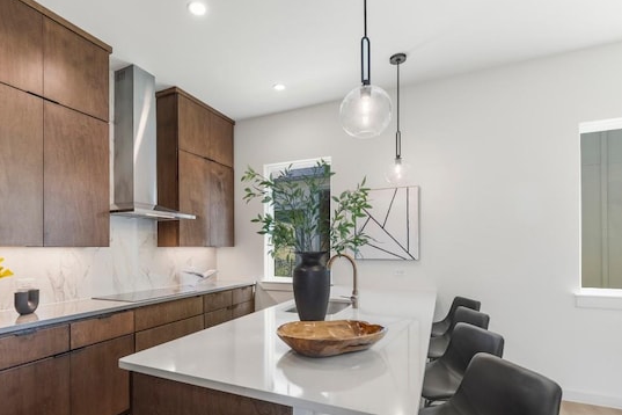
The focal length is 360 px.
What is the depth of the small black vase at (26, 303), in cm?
231.6
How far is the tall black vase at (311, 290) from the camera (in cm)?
182.8
